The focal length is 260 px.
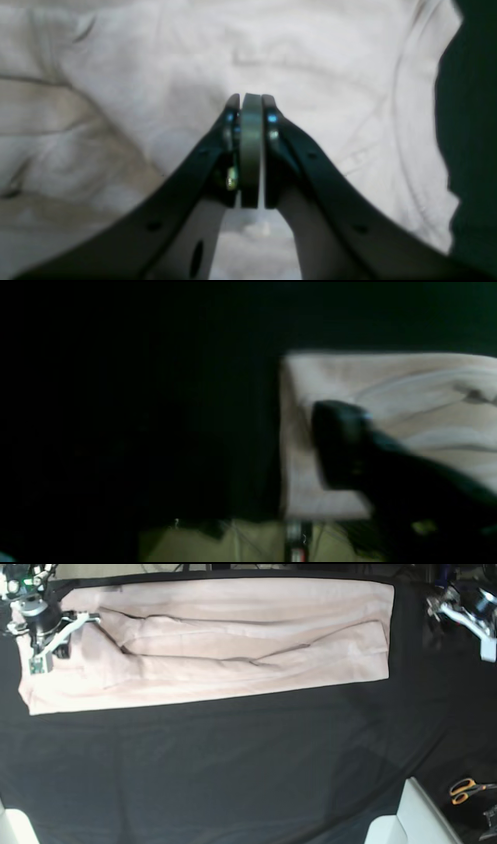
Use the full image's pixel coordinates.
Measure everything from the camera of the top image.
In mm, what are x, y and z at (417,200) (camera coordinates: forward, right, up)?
(187, 123, -44)

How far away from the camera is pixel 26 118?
0.531 ft

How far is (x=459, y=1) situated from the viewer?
188 millimetres

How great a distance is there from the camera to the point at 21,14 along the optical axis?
15.6 cm

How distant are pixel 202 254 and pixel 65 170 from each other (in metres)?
0.127

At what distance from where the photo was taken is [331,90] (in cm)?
17.8

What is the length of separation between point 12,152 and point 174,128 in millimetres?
96

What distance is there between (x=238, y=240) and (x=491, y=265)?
192 mm

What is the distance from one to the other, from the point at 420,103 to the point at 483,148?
61mm

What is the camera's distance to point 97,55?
6.16 inches

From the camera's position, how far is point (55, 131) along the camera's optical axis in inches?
6.41

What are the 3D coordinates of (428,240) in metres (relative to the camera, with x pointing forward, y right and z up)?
(0.188, 0.132, -0.073)

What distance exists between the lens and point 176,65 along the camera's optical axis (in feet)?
0.537

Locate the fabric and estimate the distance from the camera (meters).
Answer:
[140,57], 0.160 meters

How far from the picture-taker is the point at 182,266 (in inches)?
2.44
